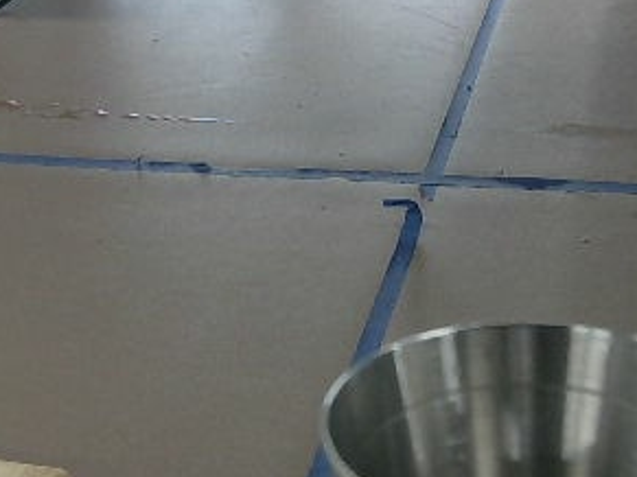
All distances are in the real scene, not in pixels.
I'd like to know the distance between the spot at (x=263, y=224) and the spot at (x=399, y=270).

~8.7 cm.

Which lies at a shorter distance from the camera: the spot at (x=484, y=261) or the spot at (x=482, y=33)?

The spot at (x=484, y=261).

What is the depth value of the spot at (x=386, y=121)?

~62.0 cm.

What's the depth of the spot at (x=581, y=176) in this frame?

~54.1 cm.

